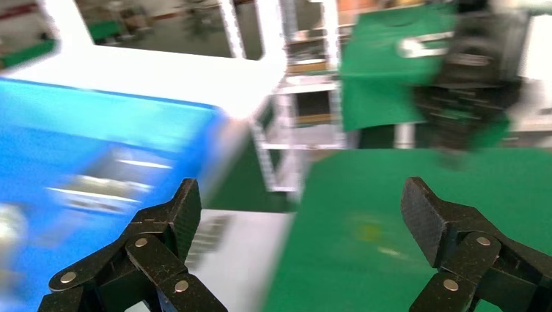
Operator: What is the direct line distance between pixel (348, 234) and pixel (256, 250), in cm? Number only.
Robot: 22.9
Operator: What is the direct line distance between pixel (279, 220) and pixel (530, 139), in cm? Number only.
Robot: 175.9
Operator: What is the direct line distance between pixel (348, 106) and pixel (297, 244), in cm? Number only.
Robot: 89.9
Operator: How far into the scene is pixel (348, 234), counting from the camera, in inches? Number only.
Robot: 22.5
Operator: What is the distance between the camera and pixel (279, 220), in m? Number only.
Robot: 0.759
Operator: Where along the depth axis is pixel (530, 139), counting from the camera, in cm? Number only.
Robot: 177.0
